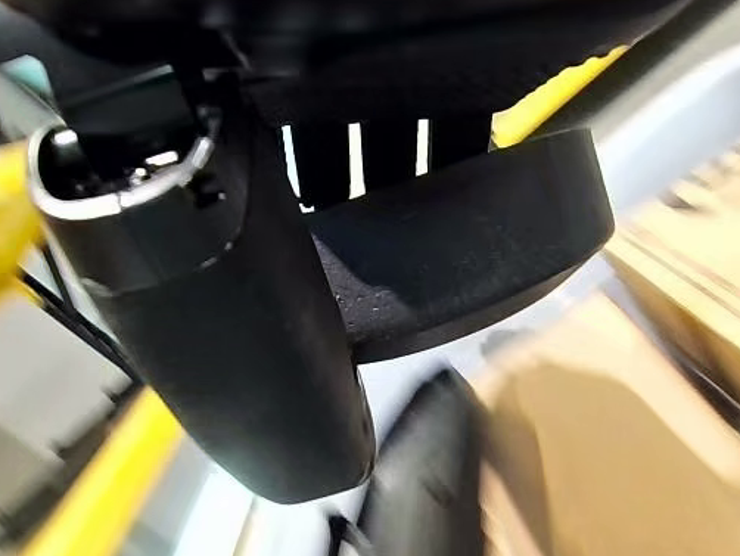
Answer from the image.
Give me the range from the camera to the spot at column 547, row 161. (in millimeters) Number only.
87
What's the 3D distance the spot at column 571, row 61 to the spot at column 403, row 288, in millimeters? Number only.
42
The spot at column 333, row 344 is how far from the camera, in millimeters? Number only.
74
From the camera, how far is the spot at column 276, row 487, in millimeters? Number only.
86
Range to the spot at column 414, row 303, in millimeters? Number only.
80
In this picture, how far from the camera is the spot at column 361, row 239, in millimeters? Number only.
79
